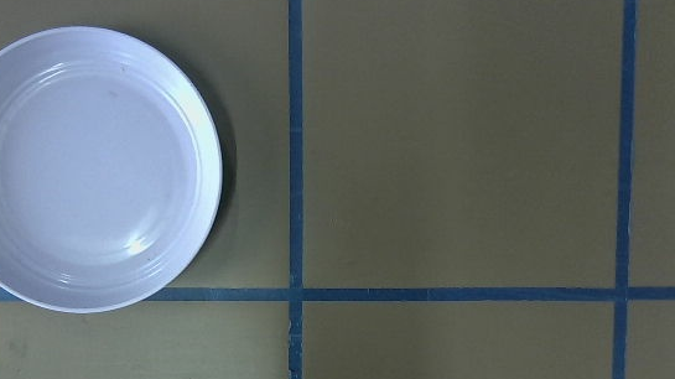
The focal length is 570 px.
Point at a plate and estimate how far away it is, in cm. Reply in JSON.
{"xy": [82, 151], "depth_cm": 41.7}
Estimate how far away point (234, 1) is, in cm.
41.3
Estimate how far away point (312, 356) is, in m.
0.423
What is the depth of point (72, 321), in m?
0.425
